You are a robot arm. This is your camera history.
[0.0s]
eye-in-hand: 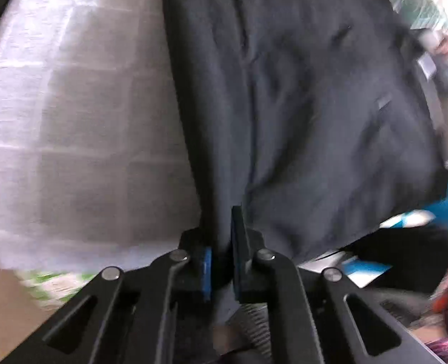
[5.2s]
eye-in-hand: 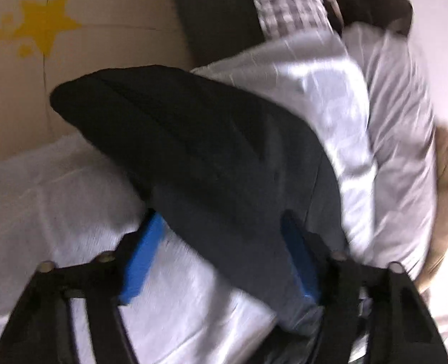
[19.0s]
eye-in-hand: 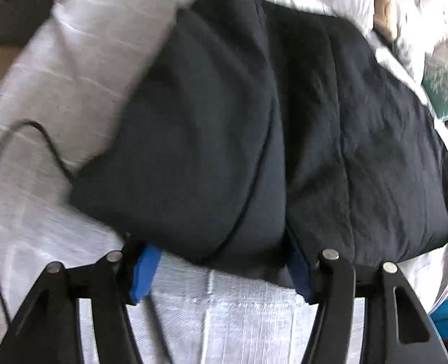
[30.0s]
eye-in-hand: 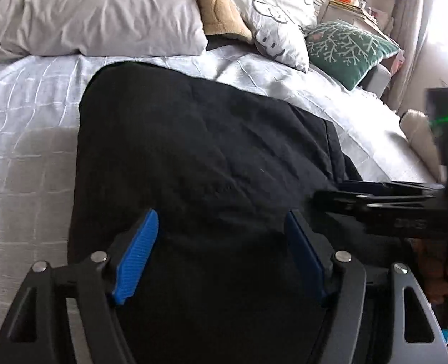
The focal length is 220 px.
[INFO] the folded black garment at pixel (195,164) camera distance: 0.13 meters
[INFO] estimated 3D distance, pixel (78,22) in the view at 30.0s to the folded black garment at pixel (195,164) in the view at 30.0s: 0.48 meters
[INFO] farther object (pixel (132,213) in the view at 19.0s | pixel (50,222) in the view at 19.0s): pixel (50,222) in the view at 19.0s
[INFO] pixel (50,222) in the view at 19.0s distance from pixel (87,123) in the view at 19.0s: 0.08 meters
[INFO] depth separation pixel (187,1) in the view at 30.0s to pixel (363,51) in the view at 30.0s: 0.19 meters
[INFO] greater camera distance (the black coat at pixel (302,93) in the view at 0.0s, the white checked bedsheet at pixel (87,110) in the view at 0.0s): the black coat
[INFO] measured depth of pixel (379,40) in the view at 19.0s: 0.51 meters
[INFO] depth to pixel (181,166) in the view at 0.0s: 0.14 meters
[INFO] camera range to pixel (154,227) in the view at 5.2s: 0.10 meters
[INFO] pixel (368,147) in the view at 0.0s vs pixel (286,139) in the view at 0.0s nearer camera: pixel (286,139) in the view at 0.0s
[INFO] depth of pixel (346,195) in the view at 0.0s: 0.19 meters
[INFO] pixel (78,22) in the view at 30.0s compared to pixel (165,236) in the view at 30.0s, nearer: pixel (165,236) in the view at 30.0s
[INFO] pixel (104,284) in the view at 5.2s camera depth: 0.06 meters
